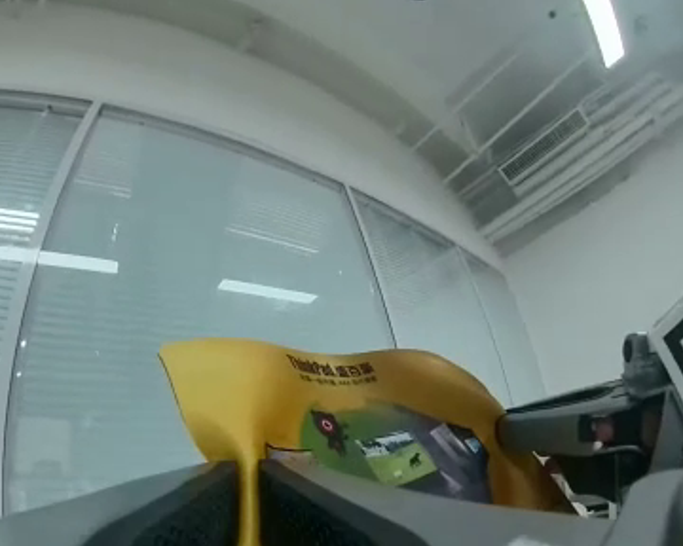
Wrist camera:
Operator: Is pixel (92, 239) or is pixel (21, 416) the farther one from the camera?
Robot: Pixel (92, 239)
Operator: distance camera pixel (175, 222)
Robot: 63.5 cm
Operator: Checking: how far is pixel (350, 222) from my camera right now?
Robot: 119.7 cm
Operator: Work out how far pixel (109, 213) is from the camera's viewpoint.
Robot: 52.2 cm
Operator: Checking: how far is pixel (486, 264) from my camera right now?
Robot: 245.1 cm
Operator: Say the depth of pixel (279, 80).
Robot: 160.4 cm
